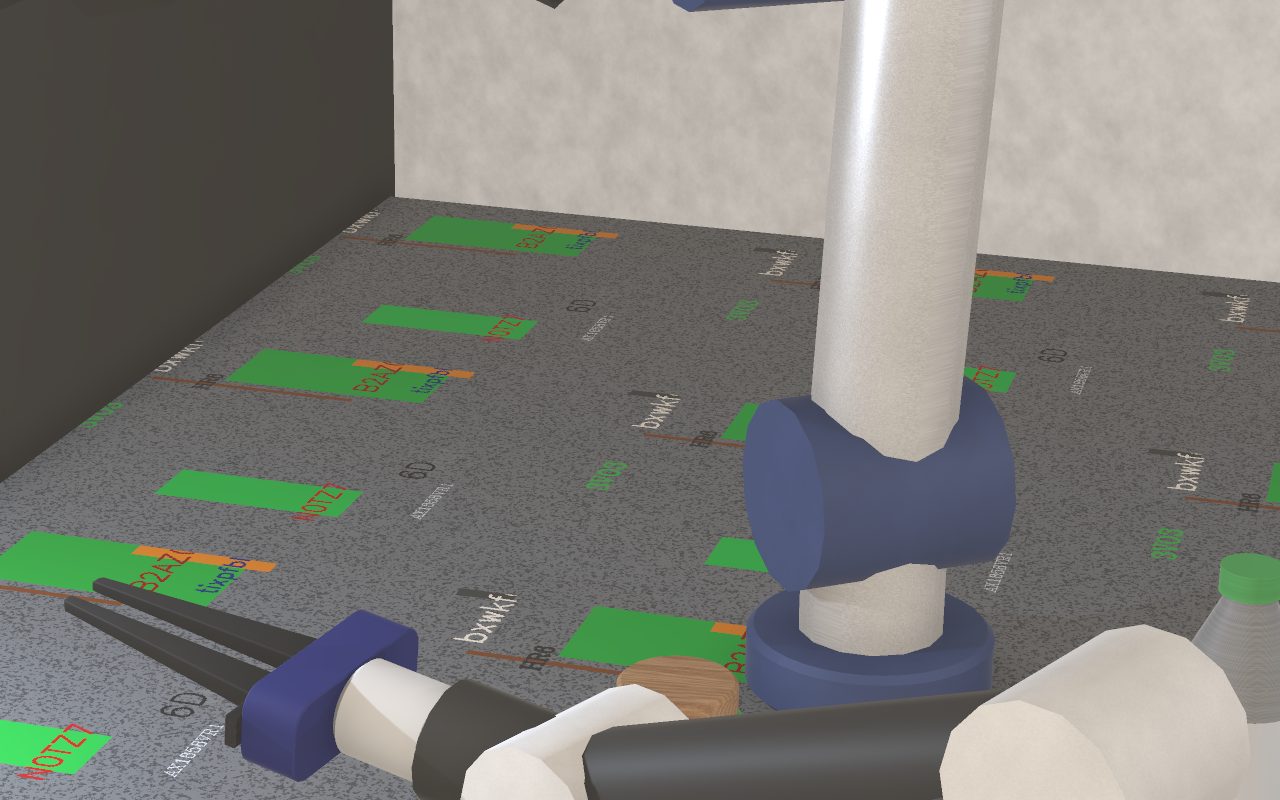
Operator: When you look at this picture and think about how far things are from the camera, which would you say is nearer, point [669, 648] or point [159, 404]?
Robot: Point [669, 648] is nearer.
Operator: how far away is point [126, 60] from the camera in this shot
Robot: I'd estimate 2.0 m.
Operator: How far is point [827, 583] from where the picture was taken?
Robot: Close to 1.5 m.
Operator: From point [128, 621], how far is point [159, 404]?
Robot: It comes to 0.7 m.
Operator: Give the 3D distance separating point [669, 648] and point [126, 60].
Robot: Around 0.6 m, point to point.
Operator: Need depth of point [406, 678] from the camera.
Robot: Depth: 1.2 m.
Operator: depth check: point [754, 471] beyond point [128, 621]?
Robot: Yes.
